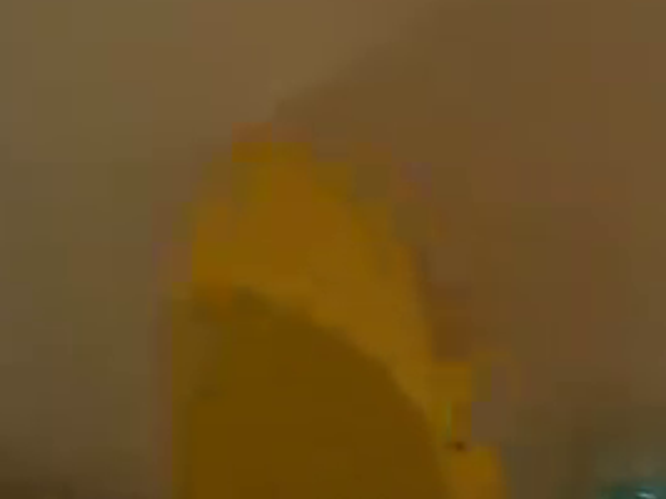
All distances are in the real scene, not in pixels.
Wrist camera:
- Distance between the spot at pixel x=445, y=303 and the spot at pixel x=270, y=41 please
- 0.031 meters
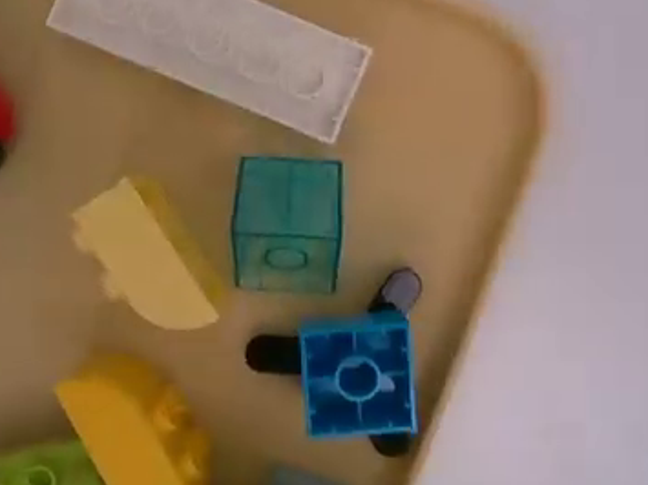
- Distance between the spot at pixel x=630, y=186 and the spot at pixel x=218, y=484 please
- 0.166 meters
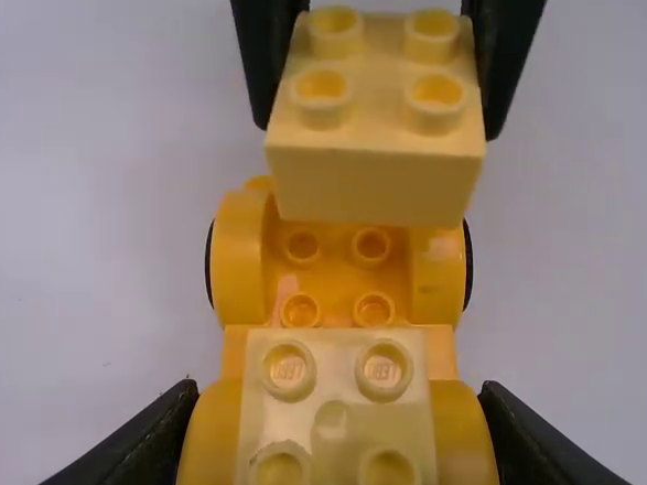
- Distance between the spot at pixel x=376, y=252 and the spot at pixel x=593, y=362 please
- 0.065 meters
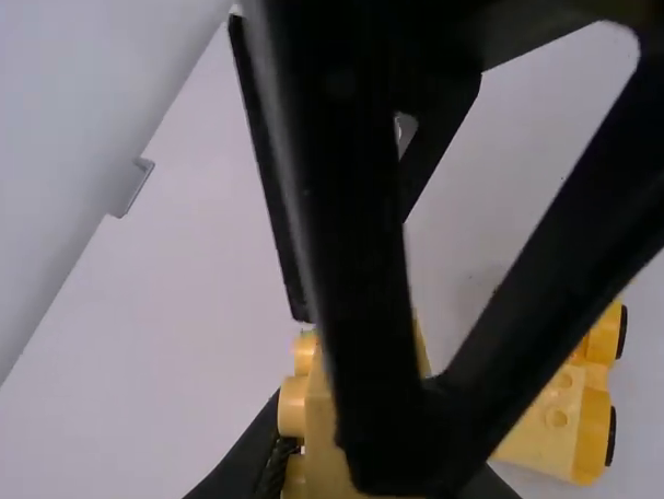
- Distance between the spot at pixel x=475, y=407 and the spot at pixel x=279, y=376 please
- 0.247 meters
